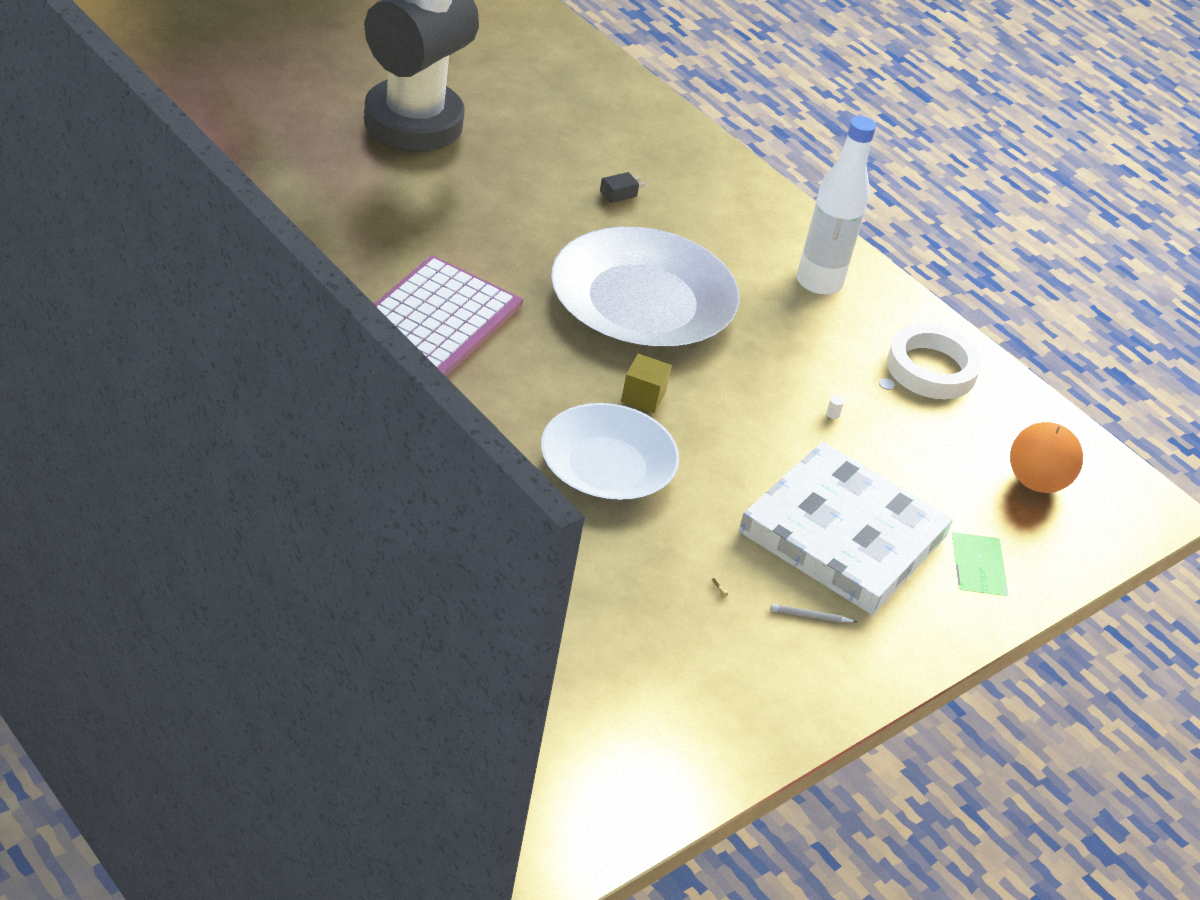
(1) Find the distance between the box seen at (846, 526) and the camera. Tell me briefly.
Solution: Depth: 2.00 m.
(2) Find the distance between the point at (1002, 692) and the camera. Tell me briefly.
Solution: Depth: 2.84 m.
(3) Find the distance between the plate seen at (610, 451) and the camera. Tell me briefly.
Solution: Depth: 2.08 m.
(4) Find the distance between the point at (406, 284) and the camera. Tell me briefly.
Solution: Depth: 2.22 m.
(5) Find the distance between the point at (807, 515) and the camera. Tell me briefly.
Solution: Depth: 2.01 m.
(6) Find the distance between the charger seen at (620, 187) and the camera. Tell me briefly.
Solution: Depth: 2.41 m.
